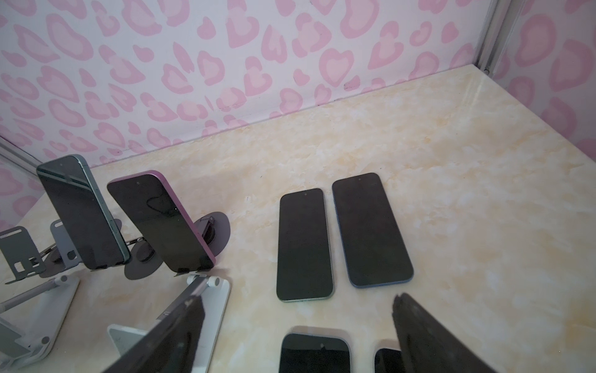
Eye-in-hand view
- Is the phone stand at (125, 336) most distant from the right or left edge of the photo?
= right
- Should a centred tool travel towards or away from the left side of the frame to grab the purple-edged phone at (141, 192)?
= towards
